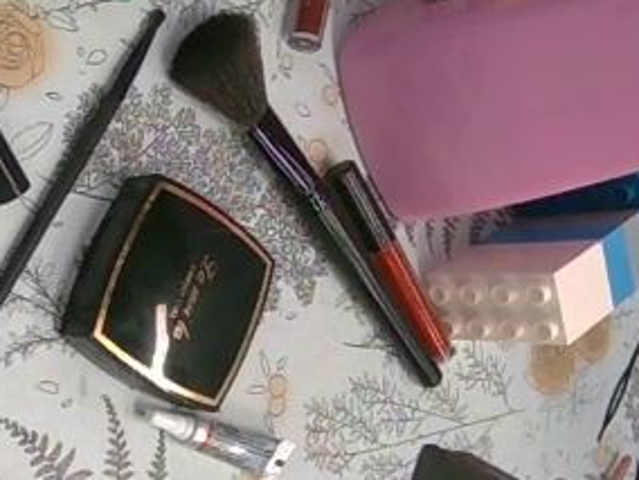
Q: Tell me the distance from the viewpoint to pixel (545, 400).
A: 51.8 cm
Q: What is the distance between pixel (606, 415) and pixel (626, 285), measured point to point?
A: 14.1 cm
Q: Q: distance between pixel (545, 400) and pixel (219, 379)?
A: 23.8 cm
